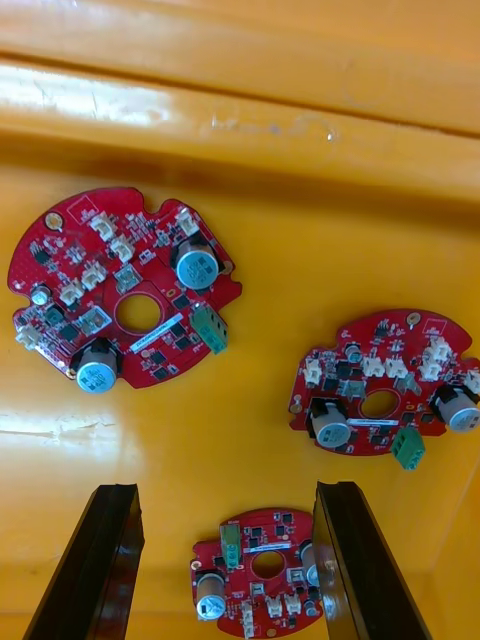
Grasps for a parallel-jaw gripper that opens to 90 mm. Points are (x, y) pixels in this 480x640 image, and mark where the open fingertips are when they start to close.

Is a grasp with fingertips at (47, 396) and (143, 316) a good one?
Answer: Yes

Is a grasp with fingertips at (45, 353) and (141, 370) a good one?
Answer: Yes

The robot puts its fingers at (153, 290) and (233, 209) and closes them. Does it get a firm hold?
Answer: Yes

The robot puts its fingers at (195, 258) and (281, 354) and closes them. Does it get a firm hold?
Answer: No

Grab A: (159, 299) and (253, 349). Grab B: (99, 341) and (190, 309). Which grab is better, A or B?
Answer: A

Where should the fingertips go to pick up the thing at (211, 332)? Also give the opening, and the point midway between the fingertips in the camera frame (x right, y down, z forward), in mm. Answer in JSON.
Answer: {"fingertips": [[177, 345], [240, 306]], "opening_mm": 33, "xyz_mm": [-10, 7, 175]}

